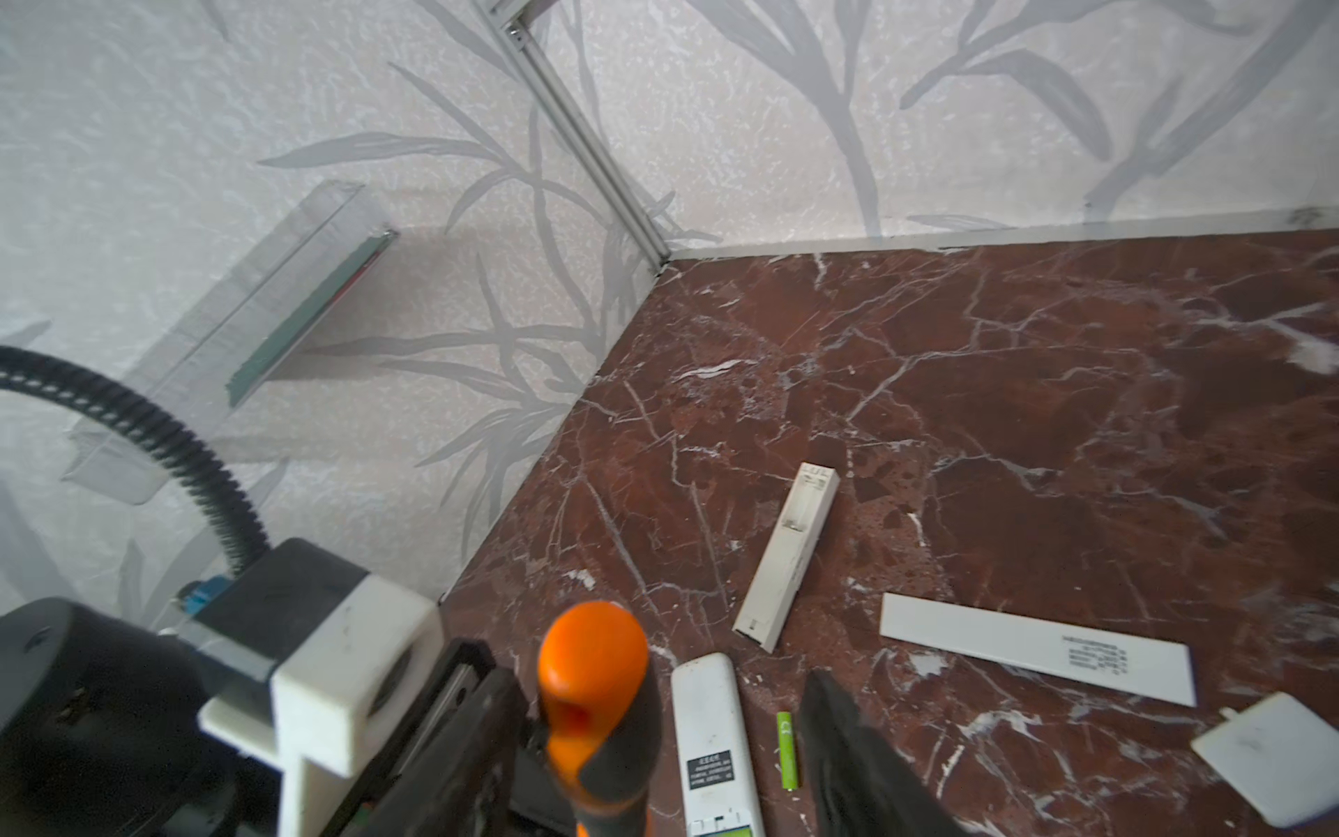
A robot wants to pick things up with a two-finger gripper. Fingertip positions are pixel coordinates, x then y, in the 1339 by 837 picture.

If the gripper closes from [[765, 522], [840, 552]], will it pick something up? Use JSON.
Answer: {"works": true}

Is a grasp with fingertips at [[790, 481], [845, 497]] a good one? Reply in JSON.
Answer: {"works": false, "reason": "off_balance"}

